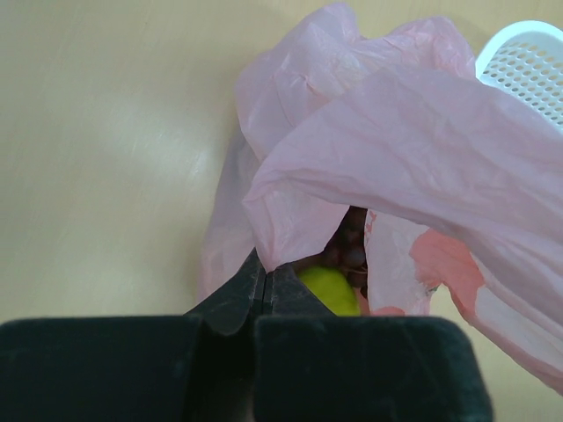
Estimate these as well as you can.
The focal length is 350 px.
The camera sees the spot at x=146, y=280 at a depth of 31 centimeters.
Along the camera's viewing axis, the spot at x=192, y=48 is 32 centimeters out.
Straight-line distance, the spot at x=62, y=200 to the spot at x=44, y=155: 4 centimeters.
